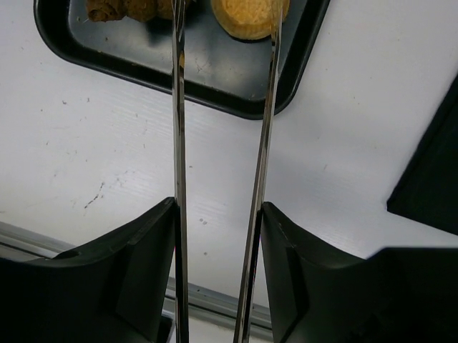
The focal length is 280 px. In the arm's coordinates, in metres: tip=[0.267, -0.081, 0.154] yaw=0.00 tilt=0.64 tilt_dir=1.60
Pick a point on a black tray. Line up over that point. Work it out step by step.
Black tray: at (236, 86)
Spot straight below the gripper: (226, 156)
Offset right in the image ≈ 0.009 m
Offset up in the image ≈ 0.069 m
Image right, in the arm's axes = (cos(yaw), sin(yaw)) = (cos(0.00), sin(0.00)) = (1.000, 0.000)
Image up, in the arm's axes = (-sin(yaw), cos(yaw)) = (0.000, 1.000)
Move = offset right × image right + offset up × image up = 0.009 × (1.000, 0.000) + 0.069 × (0.000, 1.000) = (0.009, 0.069) m
Target = tip + move = (0.267, -0.081) + (0.009, 0.069) = (0.276, -0.012) m
Distance to move = √(0.009² + 0.069²) = 0.070 m
Already lined up (within 0.02 m)? 0.070 ≥ 0.02, so no
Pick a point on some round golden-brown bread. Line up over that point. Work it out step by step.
Round golden-brown bread: at (243, 18)
Spot straight below the gripper: (226, 156)
Offset right in the image ≈ 0.014 m
Offset up in the image ≈ 0.118 m
Image right, in the arm's axes = (cos(yaw), sin(yaw)) = (cos(0.00), sin(0.00)) = (1.000, 0.000)
Image up, in the arm's axes = (-sin(yaw), cos(yaw)) = (0.000, 1.000)
Move = offset right × image right + offset up × image up = 0.014 × (1.000, 0.000) + 0.118 × (0.000, 1.000) = (0.014, 0.118) m
Target = tip + move = (0.267, -0.081) + (0.014, 0.118) = (0.281, 0.037) m
Distance to move = √(0.014² + 0.118²) = 0.119 m
Already lined up (within 0.02 m)? 0.119 ≥ 0.02, so no
